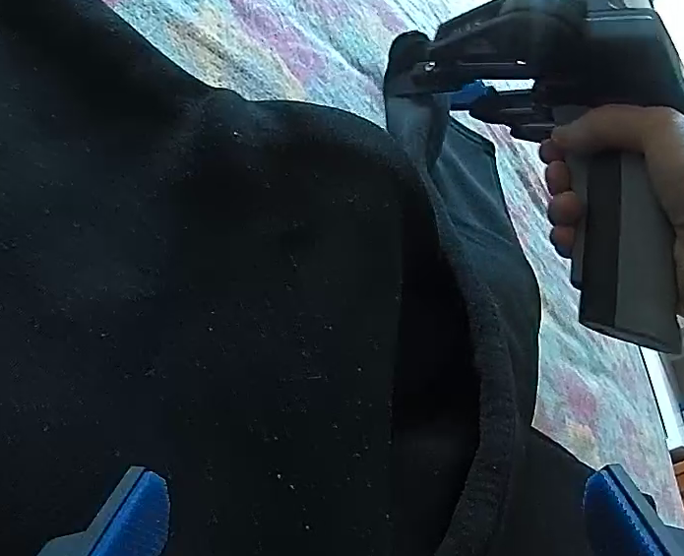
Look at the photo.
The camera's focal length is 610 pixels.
Tell me which of point (166,434) and point (268,316) is more distant from the lens. point (268,316)
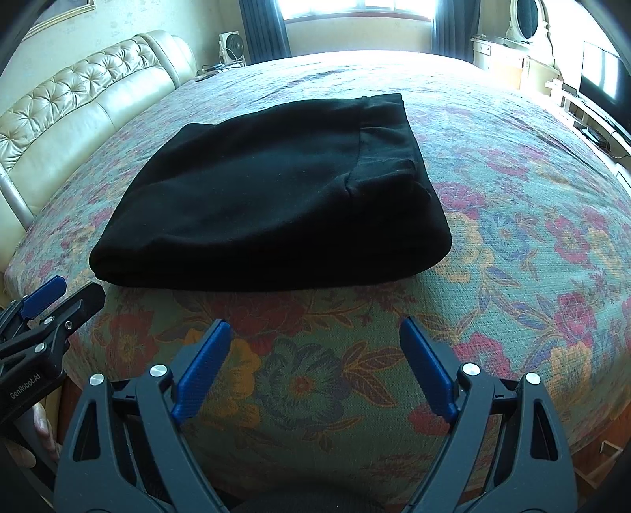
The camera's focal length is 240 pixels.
Tell me which of point (345,49) and point (206,309) is more distant from the lens. point (345,49)
